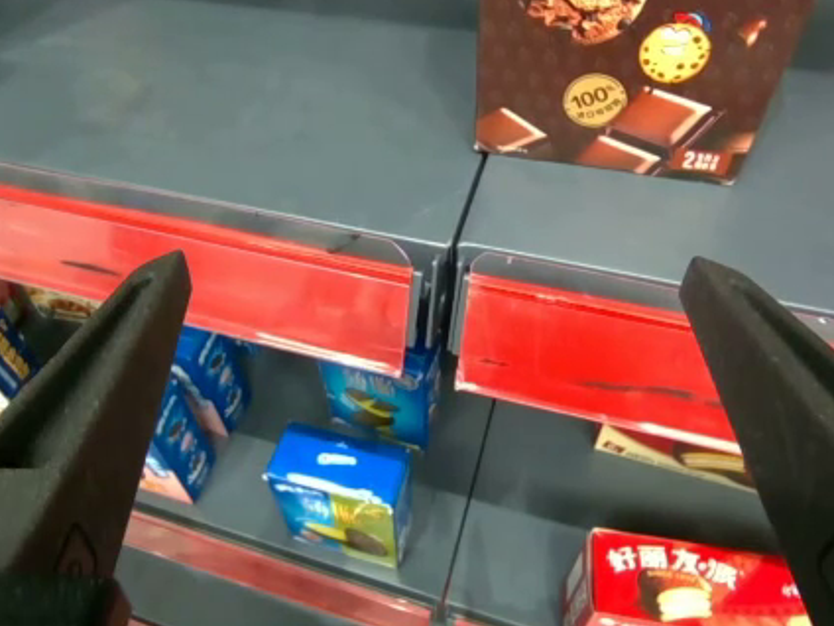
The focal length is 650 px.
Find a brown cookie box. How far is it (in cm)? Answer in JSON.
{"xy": [644, 40], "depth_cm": 19.6}
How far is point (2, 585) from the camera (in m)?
0.061
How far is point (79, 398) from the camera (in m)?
0.086
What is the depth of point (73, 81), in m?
0.293
